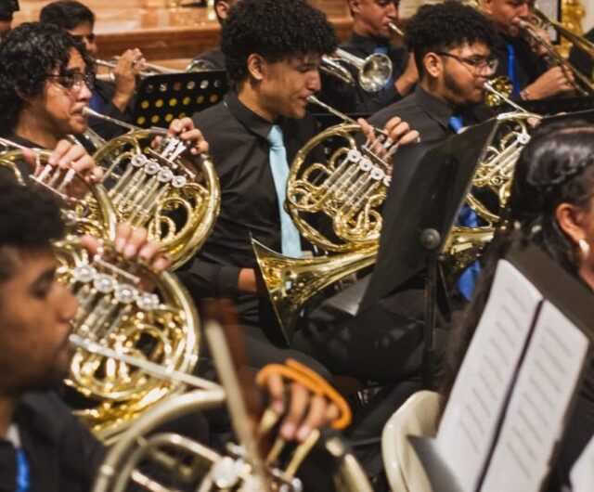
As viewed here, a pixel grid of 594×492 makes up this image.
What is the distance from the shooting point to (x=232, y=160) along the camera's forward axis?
6.79 meters

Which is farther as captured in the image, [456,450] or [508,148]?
[508,148]

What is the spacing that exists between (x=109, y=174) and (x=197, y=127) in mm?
588

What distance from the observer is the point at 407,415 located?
13.1 ft

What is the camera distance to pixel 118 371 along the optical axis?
182 inches

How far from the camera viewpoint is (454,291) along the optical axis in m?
6.84

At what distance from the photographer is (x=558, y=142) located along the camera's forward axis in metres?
4.37

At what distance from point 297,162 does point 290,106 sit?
0.76ft

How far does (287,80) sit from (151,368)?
347 cm

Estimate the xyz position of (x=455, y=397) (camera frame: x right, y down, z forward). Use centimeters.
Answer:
(26, 24, 374)

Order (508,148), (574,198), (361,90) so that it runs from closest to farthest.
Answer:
1. (574,198)
2. (508,148)
3. (361,90)

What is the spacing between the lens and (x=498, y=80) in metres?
9.62

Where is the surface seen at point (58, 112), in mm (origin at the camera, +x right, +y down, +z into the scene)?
(-662, -369, 6430)

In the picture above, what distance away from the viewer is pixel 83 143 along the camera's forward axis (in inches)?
276

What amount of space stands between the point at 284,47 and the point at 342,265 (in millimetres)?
994

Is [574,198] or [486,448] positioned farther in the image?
[574,198]

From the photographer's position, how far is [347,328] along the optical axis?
6.15 meters

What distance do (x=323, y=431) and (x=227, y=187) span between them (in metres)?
3.61

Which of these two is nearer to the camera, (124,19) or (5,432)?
(5,432)

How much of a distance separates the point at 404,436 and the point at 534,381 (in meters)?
0.69

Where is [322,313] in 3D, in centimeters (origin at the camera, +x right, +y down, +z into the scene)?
(7, 18, 621)

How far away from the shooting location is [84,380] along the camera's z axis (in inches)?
175

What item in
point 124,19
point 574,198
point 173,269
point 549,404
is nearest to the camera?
point 549,404
